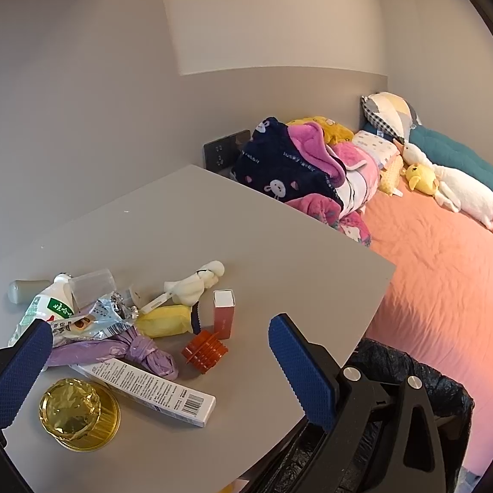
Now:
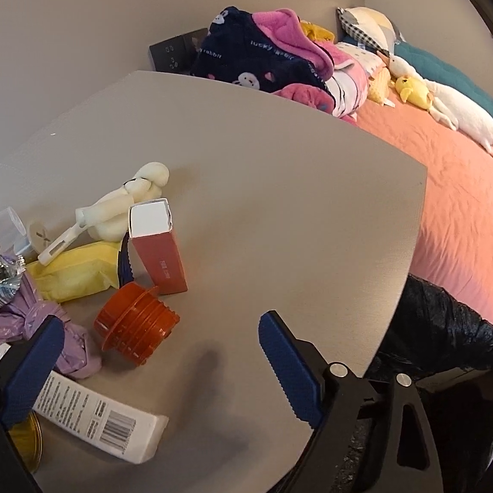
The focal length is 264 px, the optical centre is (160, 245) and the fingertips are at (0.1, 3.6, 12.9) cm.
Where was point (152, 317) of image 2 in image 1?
[215, 348]
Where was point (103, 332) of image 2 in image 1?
[187, 355]
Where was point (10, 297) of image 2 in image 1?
[122, 330]
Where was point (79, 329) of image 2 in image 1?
[165, 353]
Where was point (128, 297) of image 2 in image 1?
[204, 337]
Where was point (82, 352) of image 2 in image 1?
[170, 365]
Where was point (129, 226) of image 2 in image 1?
[205, 300]
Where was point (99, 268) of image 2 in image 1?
[181, 320]
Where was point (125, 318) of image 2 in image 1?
[202, 348]
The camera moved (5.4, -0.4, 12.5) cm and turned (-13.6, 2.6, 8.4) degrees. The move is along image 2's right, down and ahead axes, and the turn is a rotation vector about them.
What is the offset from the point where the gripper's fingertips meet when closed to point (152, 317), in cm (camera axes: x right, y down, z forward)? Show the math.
Same point in image 1: (215, 348)
Lens distortion: too large to triangulate
Depth by eye ~ 12.2 cm
Right of the camera = (x - centre x) * depth / focal length = (152 - 160) * 12.2 / 264 = -0.4 cm
Down from the camera = (y - centre y) * depth / focal length = (317 - 245) * 12.2 / 264 = 3.3 cm
From the fingertips = (right, down, depth) - fingertips = (-0.4, 3.3, 12.2) - (0.1, 3.6, 12.9) = (-0.5, -0.3, -0.7) cm
Between the fingers? yes
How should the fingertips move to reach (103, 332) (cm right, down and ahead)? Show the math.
Same point in image 1: (187, 355)
Lens distortion: too large to triangulate
Depth by eye ~ 12.6 cm
Right of the camera ~ -2.9 cm
Down from the camera ~ 4.4 cm
From the fingertips = (right, down, depth) - fingertips = (-2.9, 4.4, 12.6) - (0.1, 3.6, 12.9) = (-3.0, 0.8, -0.3) cm
Between the fingers? maybe
